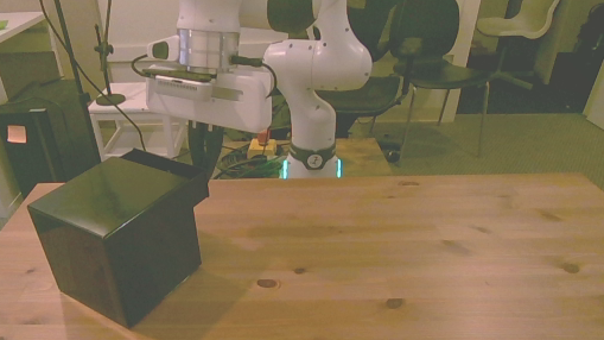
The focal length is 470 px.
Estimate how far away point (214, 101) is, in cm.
64.7
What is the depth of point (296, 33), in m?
0.664
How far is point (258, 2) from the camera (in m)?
0.637
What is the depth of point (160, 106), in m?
0.696
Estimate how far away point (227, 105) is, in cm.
63.8
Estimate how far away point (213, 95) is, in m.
0.645
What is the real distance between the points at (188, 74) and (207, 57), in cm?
4.6
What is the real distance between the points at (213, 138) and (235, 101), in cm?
7.1
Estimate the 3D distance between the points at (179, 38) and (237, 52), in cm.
7.9
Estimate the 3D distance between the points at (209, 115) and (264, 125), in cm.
8.4
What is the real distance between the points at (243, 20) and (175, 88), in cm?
13.8
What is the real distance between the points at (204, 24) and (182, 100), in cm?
11.8
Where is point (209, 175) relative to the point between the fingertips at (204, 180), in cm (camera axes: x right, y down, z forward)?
0.8, -0.6, -1.2
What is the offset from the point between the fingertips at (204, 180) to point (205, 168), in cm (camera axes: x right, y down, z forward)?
0.4, -1.6, -2.2
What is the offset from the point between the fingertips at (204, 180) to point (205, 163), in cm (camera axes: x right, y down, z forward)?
0.4, -2.3, -2.5
